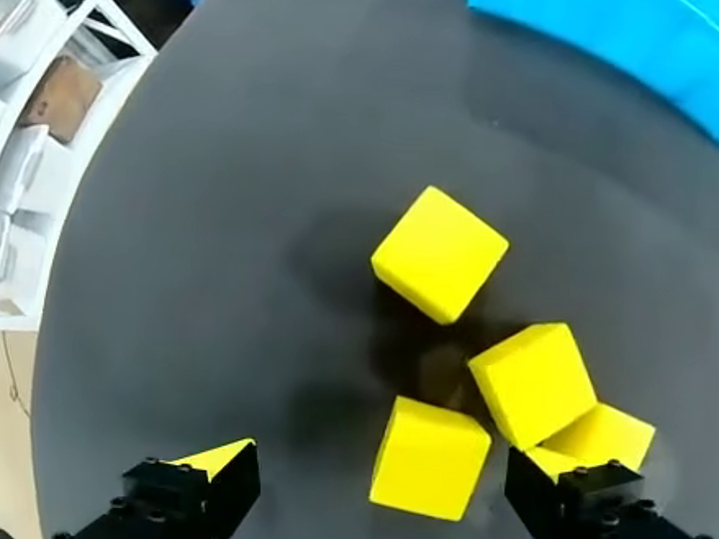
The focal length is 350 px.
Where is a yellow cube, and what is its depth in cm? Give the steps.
Position in the image: (439, 254)
Edge pixels: (397, 224), (481, 287)
Size in pixels = √((481 − 397)² + (287 − 224)²) = 105 px
Physical size ≈ 3.1 cm
Depth = focal length × physical size ÷ size in pixels = 350 × 3.1 ÷ 105 = 10.3 cm
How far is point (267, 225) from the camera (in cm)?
13.0
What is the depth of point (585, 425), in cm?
9.5
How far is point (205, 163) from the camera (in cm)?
13.3
